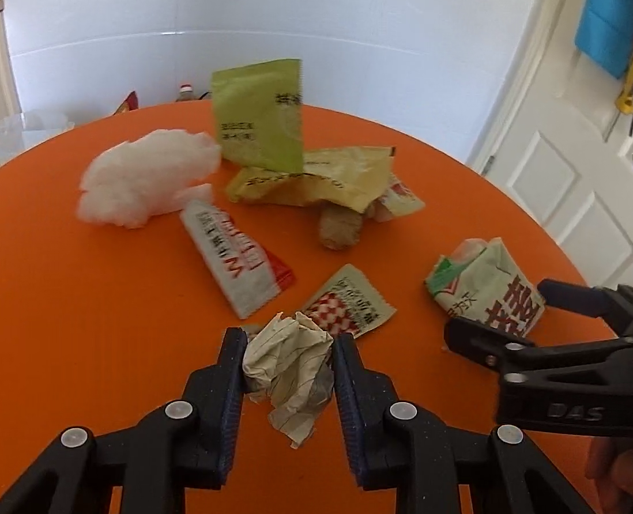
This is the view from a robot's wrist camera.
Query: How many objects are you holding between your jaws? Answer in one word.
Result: One
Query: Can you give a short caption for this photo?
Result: A black gripper holds a crumpled piece of paper above a table scattered with snack wrappers.
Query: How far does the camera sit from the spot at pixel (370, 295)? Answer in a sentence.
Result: The camera depth at the spot at pixel (370, 295) is 20.3 cm.
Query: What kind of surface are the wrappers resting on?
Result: They are resting on a round orange tabletop.
